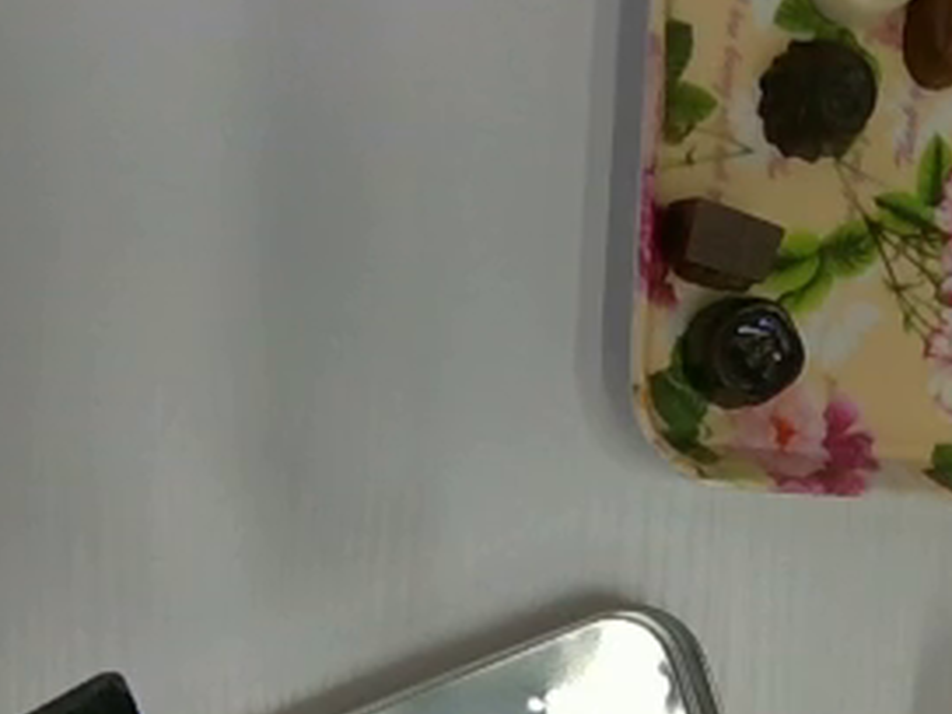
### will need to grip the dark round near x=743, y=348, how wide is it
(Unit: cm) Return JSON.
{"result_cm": 2.8}

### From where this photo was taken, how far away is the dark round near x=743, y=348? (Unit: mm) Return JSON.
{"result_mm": 328}

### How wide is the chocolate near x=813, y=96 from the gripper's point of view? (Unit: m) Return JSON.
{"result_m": 0.029}

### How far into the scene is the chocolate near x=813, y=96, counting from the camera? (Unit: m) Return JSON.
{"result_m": 0.334}

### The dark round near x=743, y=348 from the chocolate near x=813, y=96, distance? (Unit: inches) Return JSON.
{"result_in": 2.6}

